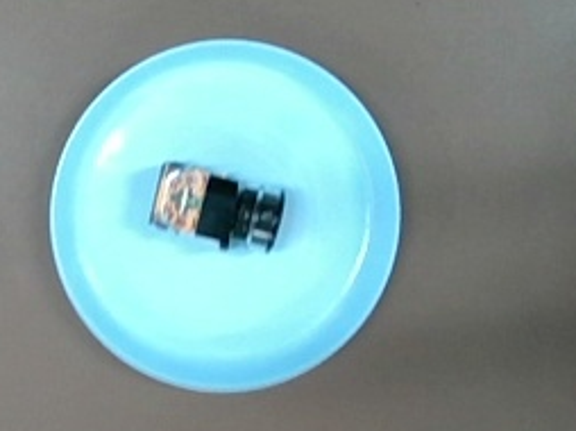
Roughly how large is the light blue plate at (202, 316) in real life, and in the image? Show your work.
Real span ≈ 18.7 cm
Edge pixels: (225, 41), (225, 391)
Span in the image = 391 − 41 = 350 px
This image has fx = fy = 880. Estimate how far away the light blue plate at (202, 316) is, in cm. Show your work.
Depth = focal length × real span ÷ span in the image = 880 × 18.7 ÷ 350 = 47.0 cm
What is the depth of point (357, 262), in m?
0.479
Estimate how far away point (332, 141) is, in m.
0.468
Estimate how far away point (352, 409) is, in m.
0.506
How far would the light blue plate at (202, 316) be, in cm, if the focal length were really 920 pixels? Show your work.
Depth = focal length × real span ÷ span in the image = 920 × 18.7 ÷ 350 = 49.2 cm
